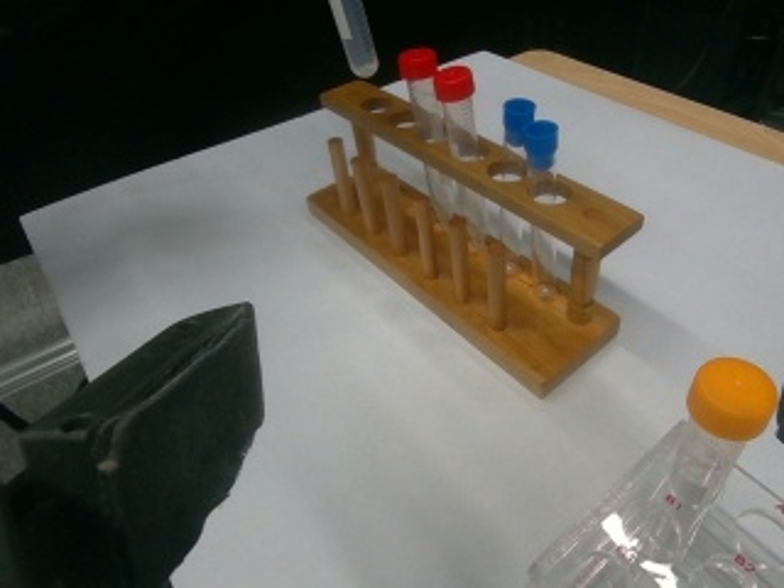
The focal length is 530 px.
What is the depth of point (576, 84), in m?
0.611
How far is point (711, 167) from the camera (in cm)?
44.2
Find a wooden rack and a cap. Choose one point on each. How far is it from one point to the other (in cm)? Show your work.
Wooden rack: pixel (540, 334), depth ≈ 29.7 cm
Cap: pixel (733, 395), depth ≈ 13.8 cm
Difference in the image plane ≈ 2.8 cm
Depth difference = 29.7 - 13.8 = 15.9 cm
Straight-line distance = √(difference in the image plane² + depth difference²) = √(2.8² + 15.9²) = 16.1 cm
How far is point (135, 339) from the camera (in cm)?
32.5
